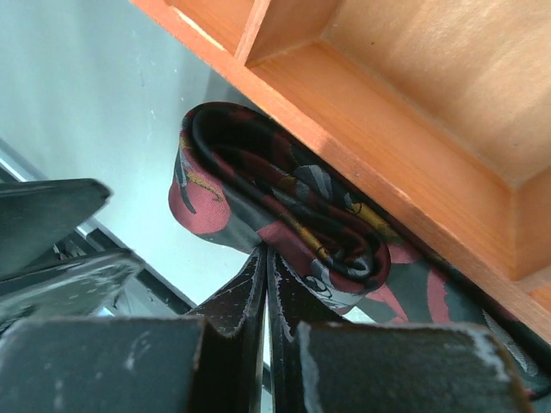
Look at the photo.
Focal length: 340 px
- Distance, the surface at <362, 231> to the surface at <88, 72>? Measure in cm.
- Straight line: 17.9 centimeters.
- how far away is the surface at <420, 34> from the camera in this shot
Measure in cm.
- Roughly 9.7 centimeters.
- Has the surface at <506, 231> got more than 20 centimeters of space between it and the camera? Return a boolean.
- false
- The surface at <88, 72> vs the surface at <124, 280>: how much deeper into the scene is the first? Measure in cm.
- The surface at <88, 72> is farther by 6.4 centimeters.
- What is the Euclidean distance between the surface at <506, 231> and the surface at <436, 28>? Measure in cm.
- Around 5.9 centimeters.
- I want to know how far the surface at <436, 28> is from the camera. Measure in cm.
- It's roughly 9.5 centimeters from the lens.
